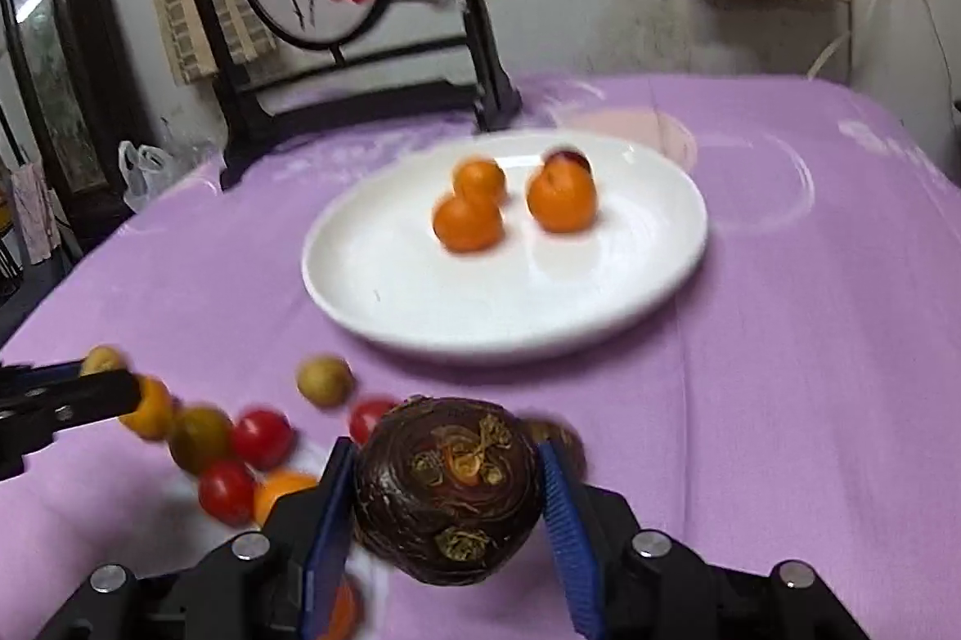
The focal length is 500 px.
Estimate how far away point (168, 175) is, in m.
1.101
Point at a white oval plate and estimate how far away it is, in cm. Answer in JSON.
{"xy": [539, 296], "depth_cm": 27.9}
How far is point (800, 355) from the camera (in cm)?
20.0
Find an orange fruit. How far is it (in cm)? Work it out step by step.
Location: (466, 222)
Edges: (433, 224), (502, 224)
Apparent span = 502 - 433 = 69 px
Physical span ≈ 4.4 cm
Depth = focal length · physical span / apparent span = 500 · 4.4 / 69 = 31.9 cm
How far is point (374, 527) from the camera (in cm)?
10.3
